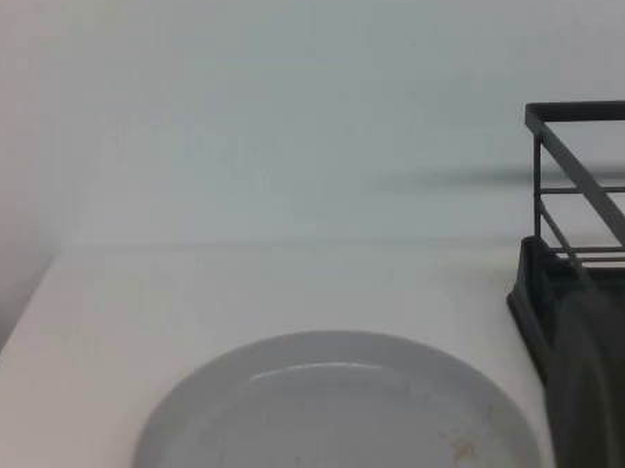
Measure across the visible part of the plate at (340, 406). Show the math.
Physical size ≈ 18.2 cm
Opposite edges: (164, 399), (510, 399)
Size in the image = 510 − 164 = 346 px
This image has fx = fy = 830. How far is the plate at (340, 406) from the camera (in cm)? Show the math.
Depth = focal length × physical size / size in the image = 830 × 18.2 / 346 = 43.7 cm
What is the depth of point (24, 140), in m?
0.587
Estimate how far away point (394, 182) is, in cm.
59.4
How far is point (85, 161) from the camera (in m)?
0.592
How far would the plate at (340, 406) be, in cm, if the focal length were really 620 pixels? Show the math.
Depth = focal length × physical size / size in the image = 620 × 18.2 / 346 = 32.6 cm
